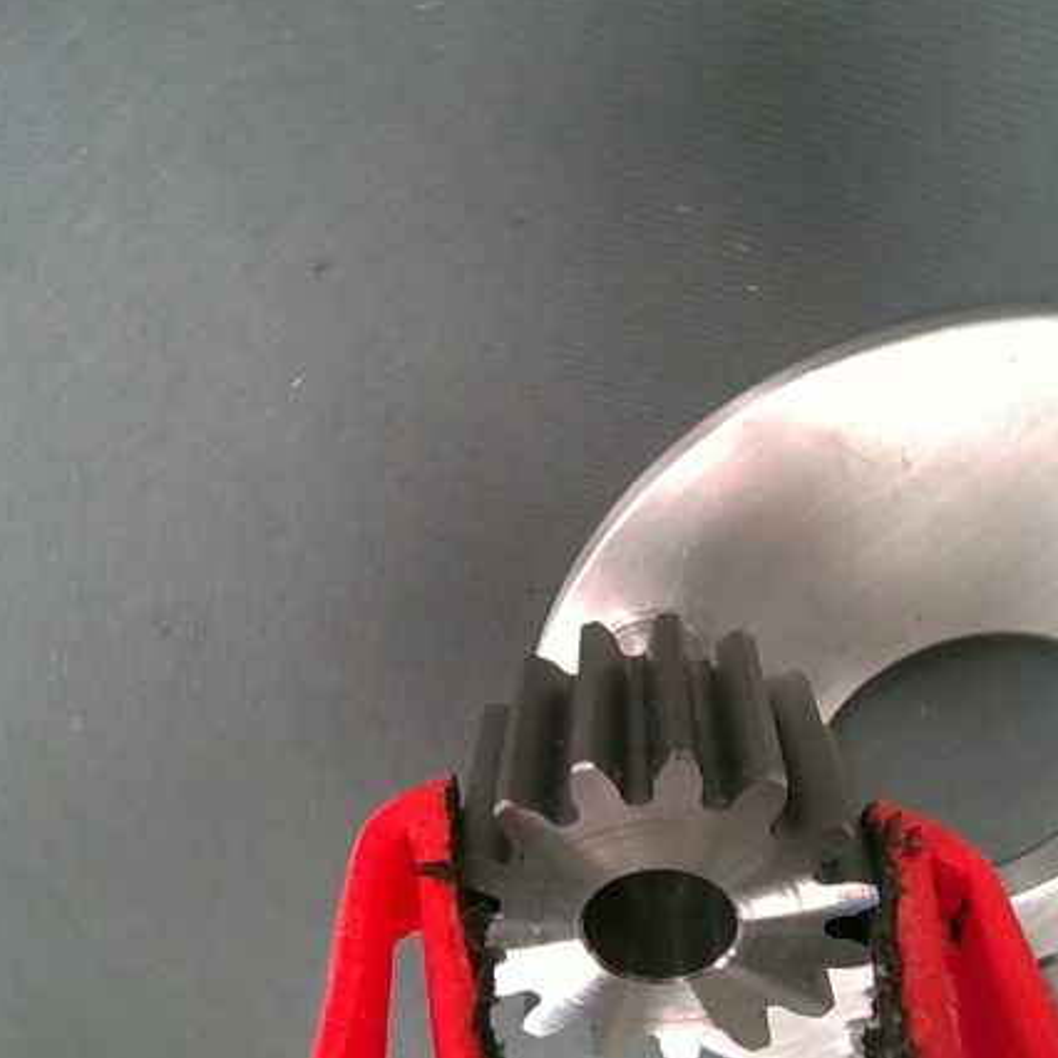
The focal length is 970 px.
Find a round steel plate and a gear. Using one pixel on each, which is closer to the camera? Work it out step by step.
Round steel plate: at (937, 483), depth: about 13.0 cm
Gear: at (656, 810), depth: about 8.2 cm
Comparison: 8.2 < 13.0
Answer: gear
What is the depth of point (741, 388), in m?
0.133
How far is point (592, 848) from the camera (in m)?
0.084
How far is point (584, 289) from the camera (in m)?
0.128
